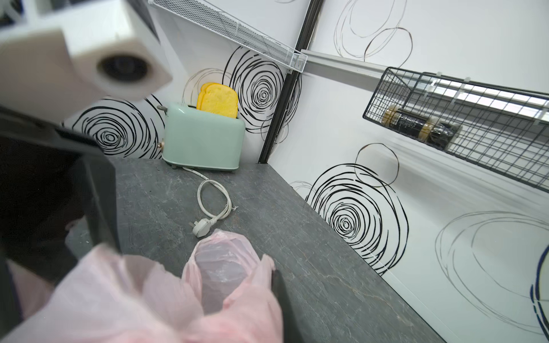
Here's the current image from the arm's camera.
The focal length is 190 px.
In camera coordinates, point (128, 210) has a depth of 37.9 cm.
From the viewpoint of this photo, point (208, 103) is 55.5 cm away.
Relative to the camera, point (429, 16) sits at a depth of 44.3 cm.
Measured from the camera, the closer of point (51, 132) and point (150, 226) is point (51, 132).
